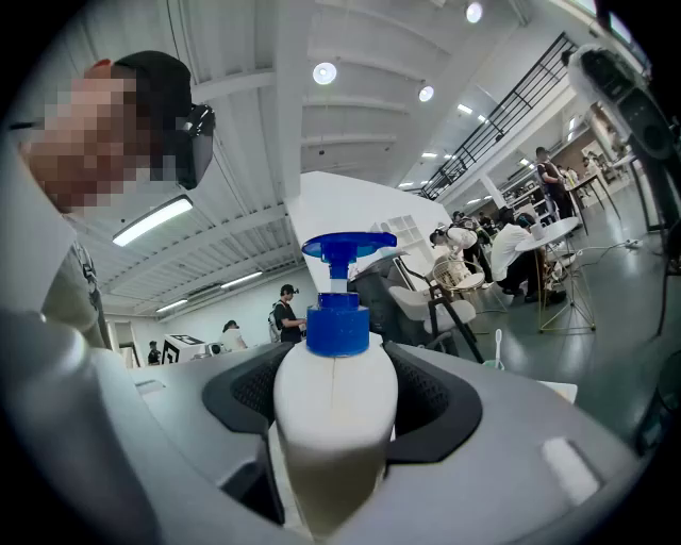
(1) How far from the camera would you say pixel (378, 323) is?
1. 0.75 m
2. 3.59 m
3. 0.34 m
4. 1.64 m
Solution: 4
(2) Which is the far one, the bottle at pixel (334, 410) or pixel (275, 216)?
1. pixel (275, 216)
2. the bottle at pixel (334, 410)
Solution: 1
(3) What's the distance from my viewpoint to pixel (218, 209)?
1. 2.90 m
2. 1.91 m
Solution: 2
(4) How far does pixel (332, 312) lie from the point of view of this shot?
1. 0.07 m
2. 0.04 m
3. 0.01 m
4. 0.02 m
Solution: 1
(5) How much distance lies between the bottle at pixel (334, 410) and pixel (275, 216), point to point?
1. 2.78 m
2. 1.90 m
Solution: 1
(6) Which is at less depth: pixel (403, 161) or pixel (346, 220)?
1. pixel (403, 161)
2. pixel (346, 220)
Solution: 2
